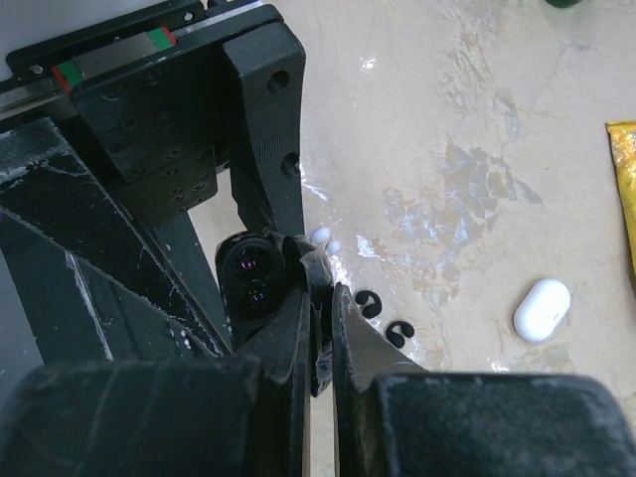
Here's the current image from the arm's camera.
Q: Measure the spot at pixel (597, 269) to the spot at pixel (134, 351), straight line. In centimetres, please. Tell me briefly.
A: About 46.3 cm.
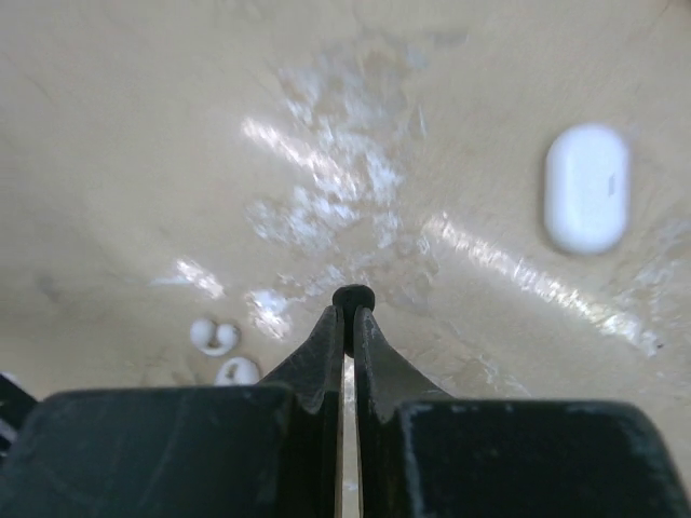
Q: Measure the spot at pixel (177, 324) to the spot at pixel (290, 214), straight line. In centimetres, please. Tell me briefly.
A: About 10.1 cm.
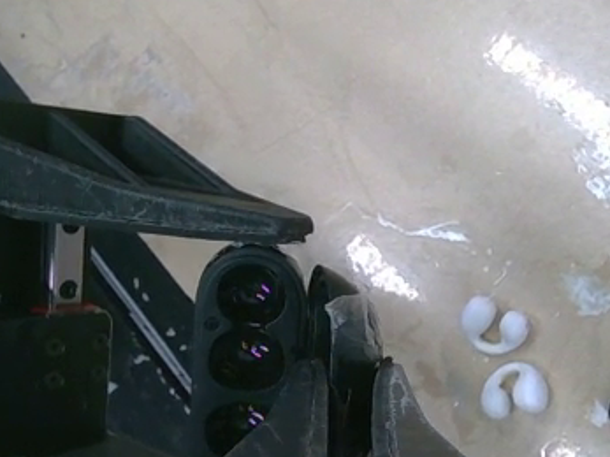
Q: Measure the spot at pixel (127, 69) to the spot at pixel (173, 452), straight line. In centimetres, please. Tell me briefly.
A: About 22.9 cm.
